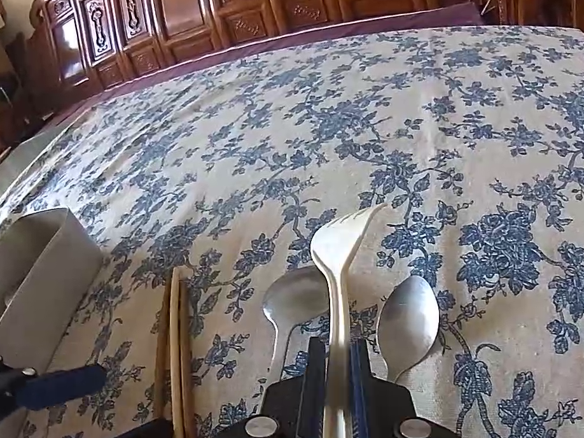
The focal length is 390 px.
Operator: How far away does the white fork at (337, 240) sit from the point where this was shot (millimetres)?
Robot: Depth: 154 millimetres.
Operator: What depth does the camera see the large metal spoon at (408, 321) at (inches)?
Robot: That's 7.1 inches.
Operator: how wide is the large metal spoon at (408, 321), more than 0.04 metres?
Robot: No.
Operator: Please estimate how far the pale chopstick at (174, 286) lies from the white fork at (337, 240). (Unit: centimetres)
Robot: Straight line: 14.3 centimetres.
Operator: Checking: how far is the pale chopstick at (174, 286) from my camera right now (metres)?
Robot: About 0.245 metres.
